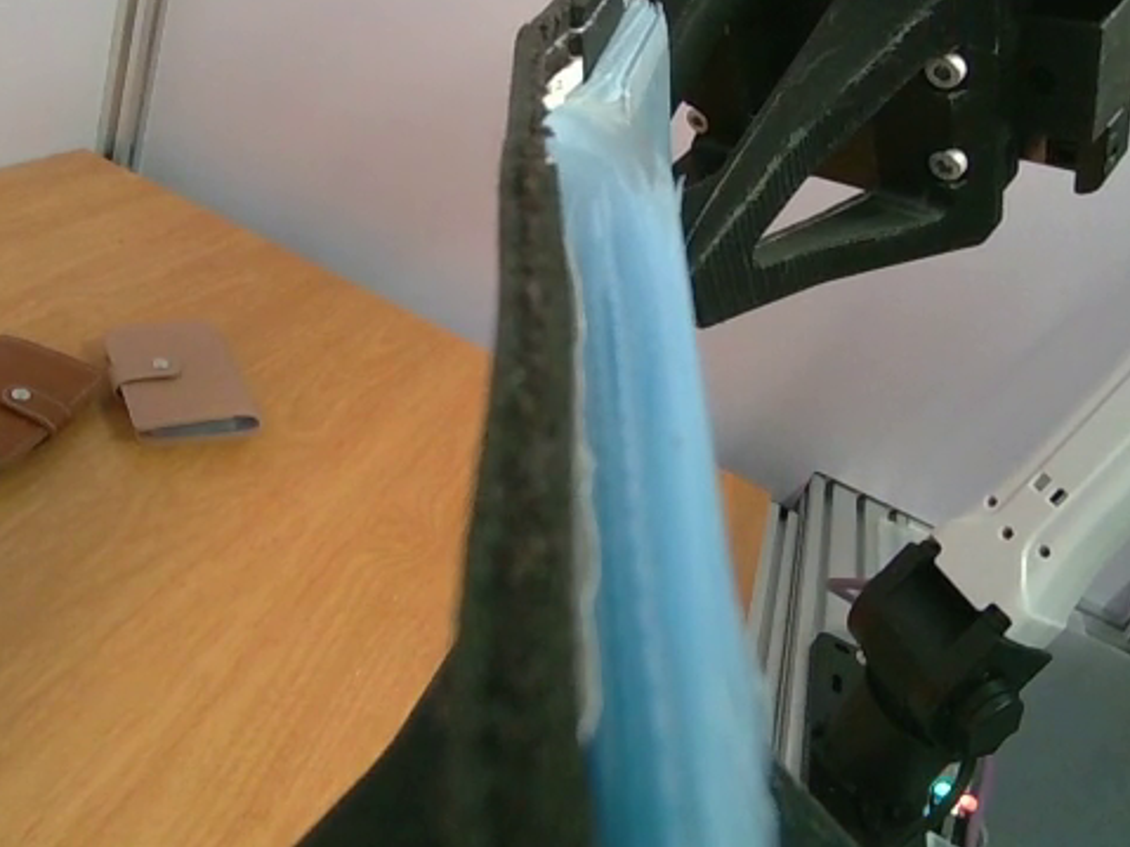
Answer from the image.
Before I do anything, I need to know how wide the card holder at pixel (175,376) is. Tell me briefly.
Close to 0.077 m.
